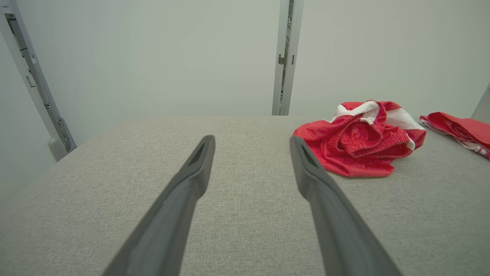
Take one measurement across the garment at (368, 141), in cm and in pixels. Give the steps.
Physical span ≈ 13.1 cm
Opposite edges: (337, 109), (394, 168)
Apparent span = √((394 - 337)² + (168 - 109)²) = 82 px
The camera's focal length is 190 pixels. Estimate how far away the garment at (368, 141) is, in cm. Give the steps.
Depth = focal length · physical span / apparent span = 190 · 13.1 / 82 = 30.4 cm
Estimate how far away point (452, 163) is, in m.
0.331
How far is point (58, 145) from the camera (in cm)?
65.8
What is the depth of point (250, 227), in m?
0.226
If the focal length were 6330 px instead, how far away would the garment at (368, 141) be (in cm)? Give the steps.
Depth = focal length · physical span / apparent span = 6330 · 13.1 / 82 = 1011.3 cm
